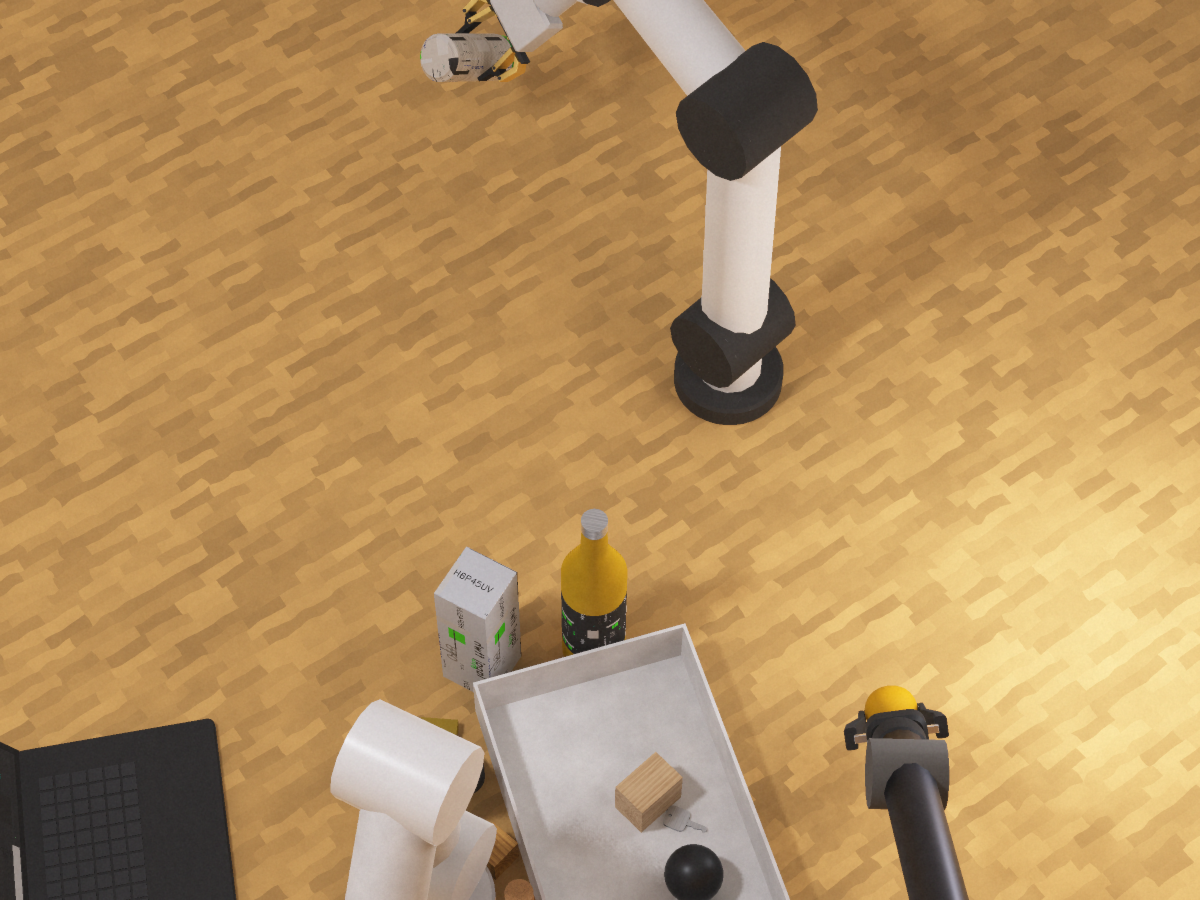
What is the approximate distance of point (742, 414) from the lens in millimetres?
2954

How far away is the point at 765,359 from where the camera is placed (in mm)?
2989

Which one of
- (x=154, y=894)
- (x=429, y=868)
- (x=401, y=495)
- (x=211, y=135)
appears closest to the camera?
(x=429, y=868)

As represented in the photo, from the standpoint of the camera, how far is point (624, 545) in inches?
113.44

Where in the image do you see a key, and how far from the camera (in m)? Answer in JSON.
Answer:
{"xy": [680, 820], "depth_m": 2.679}

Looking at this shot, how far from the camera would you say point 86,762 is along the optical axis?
270.8 centimetres

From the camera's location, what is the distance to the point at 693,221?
10.341 feet

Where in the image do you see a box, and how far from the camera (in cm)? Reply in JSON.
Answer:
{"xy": [478, 619], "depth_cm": 259.9}

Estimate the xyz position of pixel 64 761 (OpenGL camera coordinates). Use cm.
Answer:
(-62.4, -36.3, -270.9)

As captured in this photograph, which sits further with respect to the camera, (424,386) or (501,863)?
(424,386)

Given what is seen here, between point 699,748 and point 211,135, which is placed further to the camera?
point 211,135

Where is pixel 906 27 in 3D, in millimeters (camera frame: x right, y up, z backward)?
(441, 607, -3342)

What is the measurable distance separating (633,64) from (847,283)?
0.476m

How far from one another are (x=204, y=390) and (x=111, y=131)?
463 millimetres

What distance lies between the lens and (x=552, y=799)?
8.846 feet

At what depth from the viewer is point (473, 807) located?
2.694 m

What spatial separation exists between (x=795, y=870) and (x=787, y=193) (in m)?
0.983

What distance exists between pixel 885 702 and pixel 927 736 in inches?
3.65

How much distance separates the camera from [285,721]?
108.30 inches
